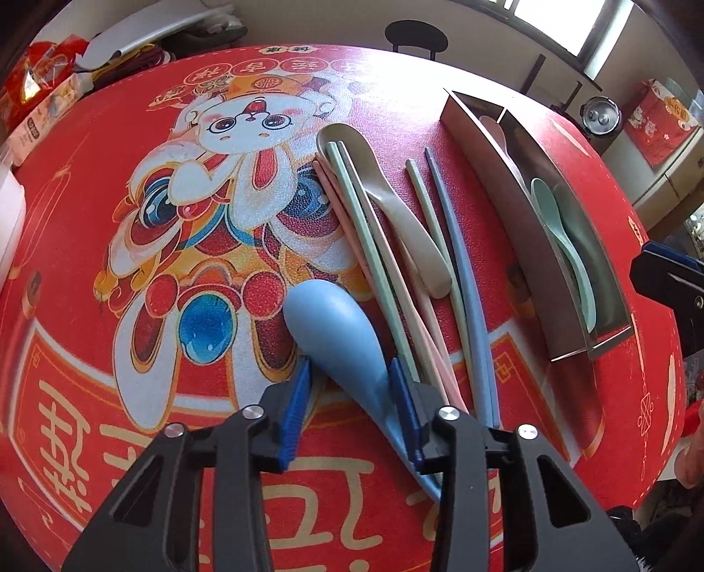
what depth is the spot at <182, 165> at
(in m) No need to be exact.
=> 0.18 meters.
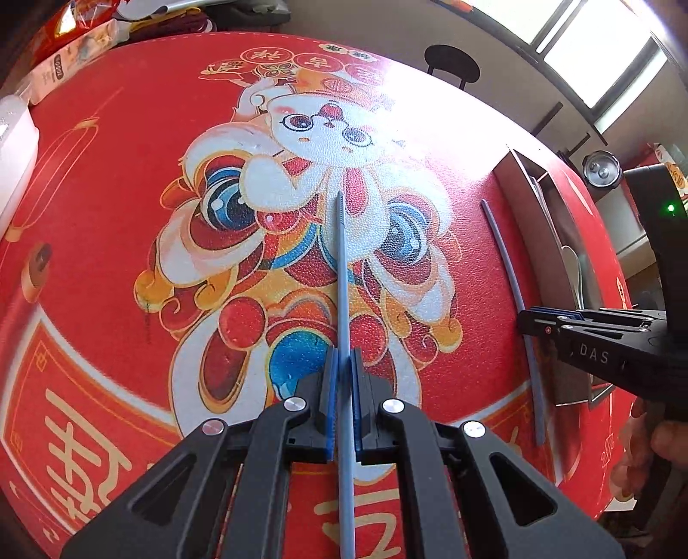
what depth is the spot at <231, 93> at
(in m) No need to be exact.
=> 0.19 meters.
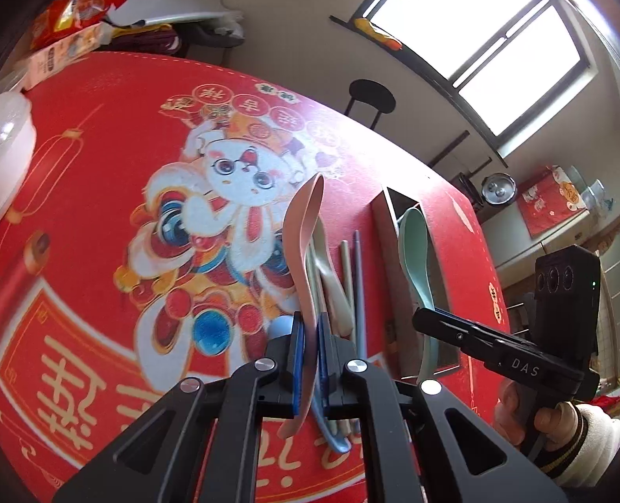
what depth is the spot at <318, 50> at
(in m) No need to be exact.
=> 0.85 meters.
